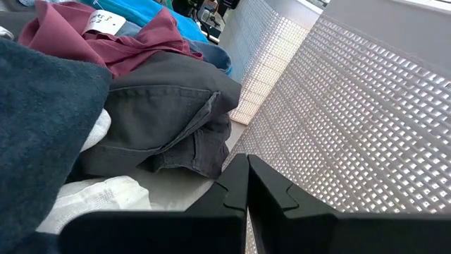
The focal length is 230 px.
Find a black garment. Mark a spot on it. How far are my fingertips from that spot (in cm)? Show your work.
Where the fingertips would meet: pixel (246, 165), depth ~ 10.9 cm
Black garment: pixel (171, 101), depth ~ 20.6 cm
Ahead = object depth - fingertip depth = 20.6 - 10.9 = 9.7 cm
Right of the fingertips ~ -5.9 cm
Down from the fingertips ~ -4.2 cm
Distance = sqrt(ahead**2 + right**2 + down**2) = sqrt(9.7**2 + (-5.9)**2 + (-4.2)**2) = 12.1 cm
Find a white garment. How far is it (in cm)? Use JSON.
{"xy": [116, 194], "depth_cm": 16.4}
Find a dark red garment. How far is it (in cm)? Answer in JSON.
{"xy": [51, 35], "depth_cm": 17.6}
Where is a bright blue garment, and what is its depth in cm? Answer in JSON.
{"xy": [138, 10], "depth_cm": 34.2}
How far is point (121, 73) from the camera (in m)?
0.229
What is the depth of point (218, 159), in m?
0.260
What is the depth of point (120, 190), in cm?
16.9
